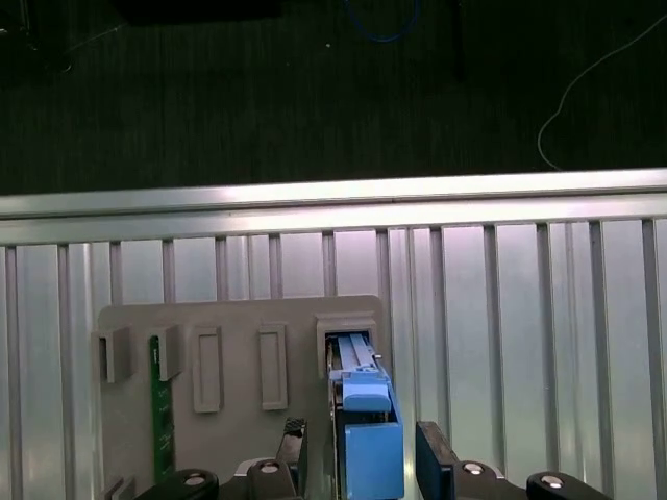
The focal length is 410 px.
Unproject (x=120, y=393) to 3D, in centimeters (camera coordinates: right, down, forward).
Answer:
(-15.4, 10.0, 29.5)

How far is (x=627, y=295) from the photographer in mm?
302

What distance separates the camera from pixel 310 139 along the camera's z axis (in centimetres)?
108.8

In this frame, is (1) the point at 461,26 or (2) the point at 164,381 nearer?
(2) the point at 164,381

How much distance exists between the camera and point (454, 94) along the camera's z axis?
43.10 inches

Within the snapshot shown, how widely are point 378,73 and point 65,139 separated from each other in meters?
0.861

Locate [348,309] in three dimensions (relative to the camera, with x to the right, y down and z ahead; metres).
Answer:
(0.010, 0.039, 0.296)

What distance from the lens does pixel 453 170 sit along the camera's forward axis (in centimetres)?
108.6

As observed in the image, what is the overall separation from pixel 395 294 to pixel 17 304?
280 mm

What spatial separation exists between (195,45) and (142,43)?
0.471 ft

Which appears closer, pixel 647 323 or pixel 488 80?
pixel 647 323

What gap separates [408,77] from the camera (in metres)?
1.096

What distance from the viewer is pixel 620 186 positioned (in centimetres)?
30.2

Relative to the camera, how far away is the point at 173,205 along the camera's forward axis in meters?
0.302

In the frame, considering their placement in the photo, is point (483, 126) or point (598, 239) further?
point (483, 126)

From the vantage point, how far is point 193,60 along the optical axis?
1.095 metres

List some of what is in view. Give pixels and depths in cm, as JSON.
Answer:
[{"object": "green circuit strip", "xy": [159, 407], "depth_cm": 27.7}]

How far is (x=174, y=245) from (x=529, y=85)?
111.8 cm
